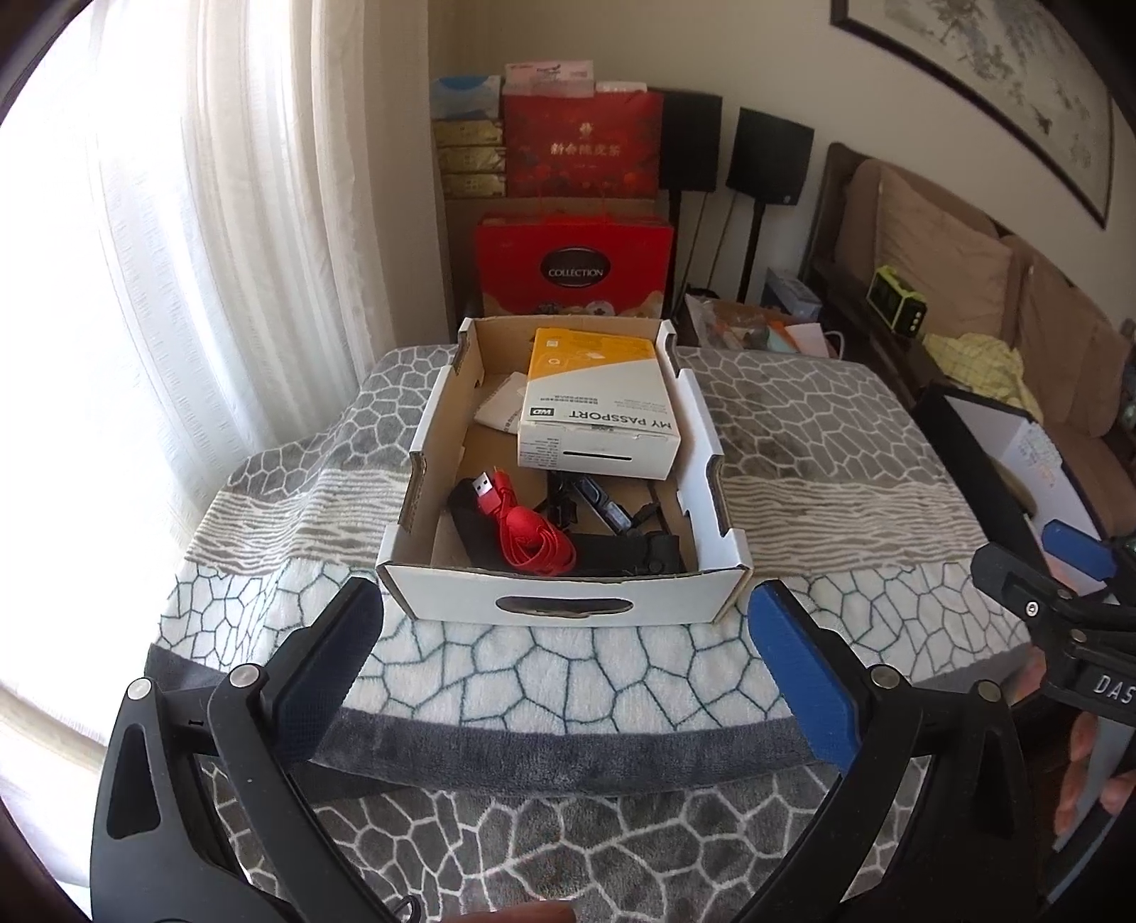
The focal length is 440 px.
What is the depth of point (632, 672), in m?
0.216
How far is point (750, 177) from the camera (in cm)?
79.5
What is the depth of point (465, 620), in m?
0.232
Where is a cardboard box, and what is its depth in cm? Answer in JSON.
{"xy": [424, 571], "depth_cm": 19.8}
